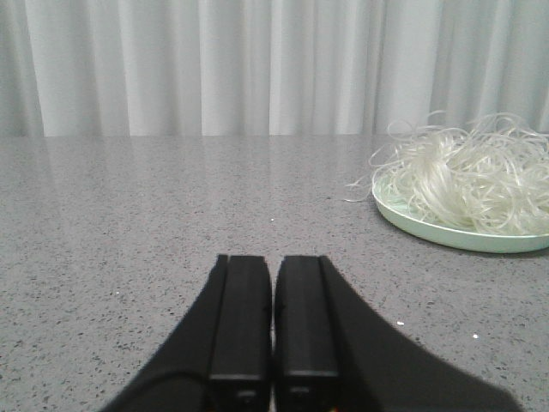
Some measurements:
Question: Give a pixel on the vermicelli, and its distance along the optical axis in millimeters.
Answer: (x=467, y=184), 362 millimetres

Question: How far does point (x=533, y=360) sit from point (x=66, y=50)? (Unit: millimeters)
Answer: 781 millimetres

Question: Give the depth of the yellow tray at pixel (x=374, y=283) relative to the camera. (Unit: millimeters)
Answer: No yellow tray in view

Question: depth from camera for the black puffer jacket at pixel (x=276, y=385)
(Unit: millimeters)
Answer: No black puffer jacket in this image

